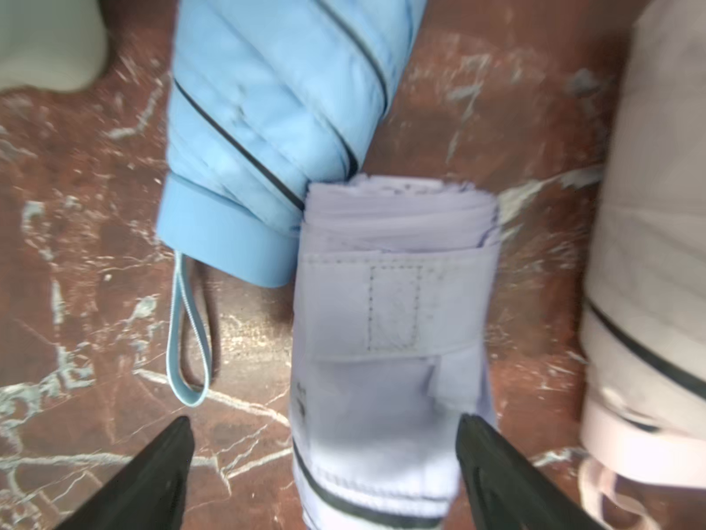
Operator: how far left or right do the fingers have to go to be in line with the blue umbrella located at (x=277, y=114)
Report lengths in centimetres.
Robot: In the left-right direction, the blue umbrella located at (x=277, y=114) is displaced from the claw by 1.5 centimetres to the left.
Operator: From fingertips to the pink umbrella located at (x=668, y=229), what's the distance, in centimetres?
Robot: The Euclidean distance from the gripper fingertips to the pink umbrella located at (x=668, y=229) is 11.7 centimetres.
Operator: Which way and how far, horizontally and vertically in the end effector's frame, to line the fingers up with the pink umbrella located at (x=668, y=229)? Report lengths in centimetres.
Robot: The in-plane displacement from the gripper axis to the pink umbrella located at (x=668, y=229) amounts to 10.0 centimetres to the right and 5.6 centimetres up.
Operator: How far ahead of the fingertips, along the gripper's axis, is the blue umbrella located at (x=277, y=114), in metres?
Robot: The gripper's remaining advance to be level with the blue umbrella located at (x=277, y=114) is 0.032 metres.
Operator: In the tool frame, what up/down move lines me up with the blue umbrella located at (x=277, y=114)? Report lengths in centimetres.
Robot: In the gripper's frame, the vertical correction needed to align with the blue umbrella located at (x=277, y=114) is 8.5 centimetres up.
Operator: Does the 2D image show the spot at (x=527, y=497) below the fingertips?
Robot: Yes.
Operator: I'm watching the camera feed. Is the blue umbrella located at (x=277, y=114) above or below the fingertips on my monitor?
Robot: In the frame, the blue umbrella located at (x=277, y=114) is above the fingertips.
